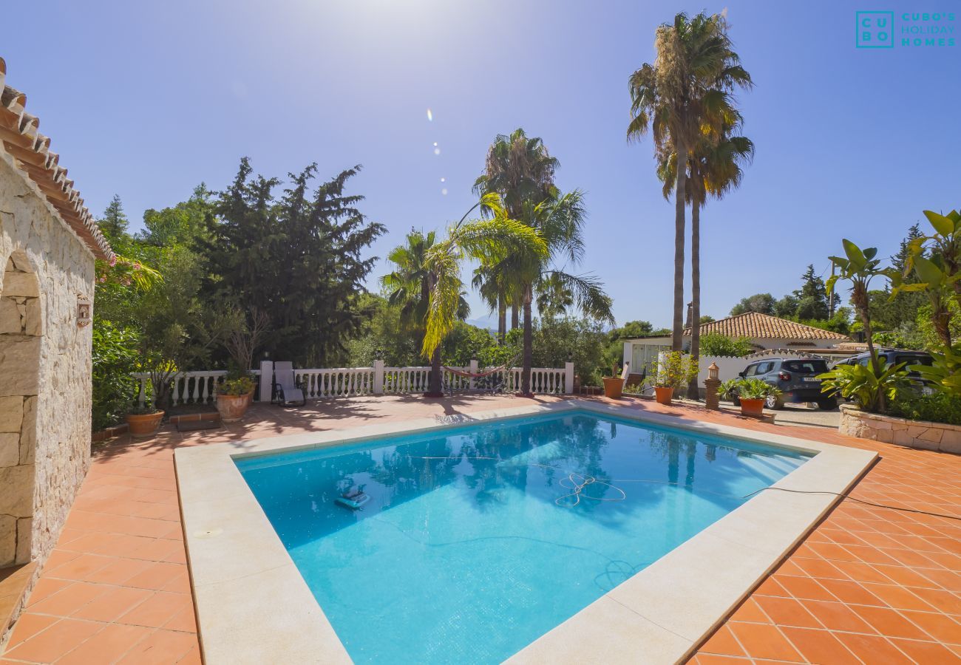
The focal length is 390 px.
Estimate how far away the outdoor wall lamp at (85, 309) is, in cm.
377.1
